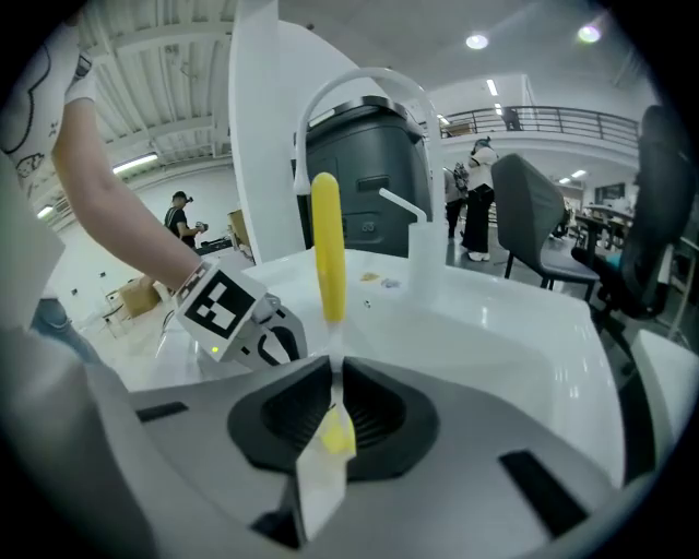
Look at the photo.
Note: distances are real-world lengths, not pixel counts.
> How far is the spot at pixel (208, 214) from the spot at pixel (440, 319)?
360.8 centimetres
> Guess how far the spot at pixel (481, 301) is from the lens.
19.3 centimetres
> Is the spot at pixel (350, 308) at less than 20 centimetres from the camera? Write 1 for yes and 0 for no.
0
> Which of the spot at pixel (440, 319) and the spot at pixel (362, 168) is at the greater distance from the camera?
The spot at pixel (362, 168)
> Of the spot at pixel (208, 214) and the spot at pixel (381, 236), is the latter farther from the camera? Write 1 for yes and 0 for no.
0
